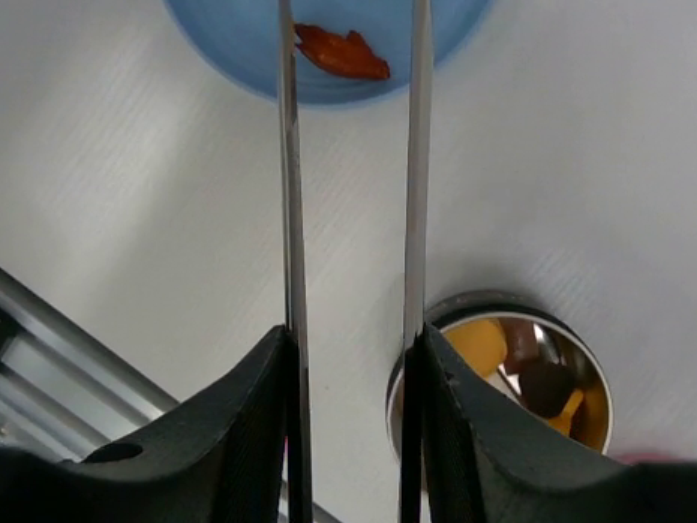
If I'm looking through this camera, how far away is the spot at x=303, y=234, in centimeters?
Roughly 36.6 cm.
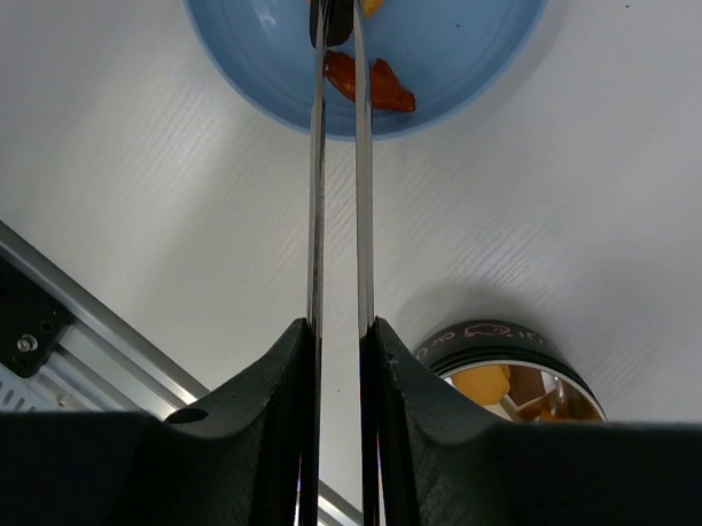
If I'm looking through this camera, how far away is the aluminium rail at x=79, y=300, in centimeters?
Roughly 33.3 cm.
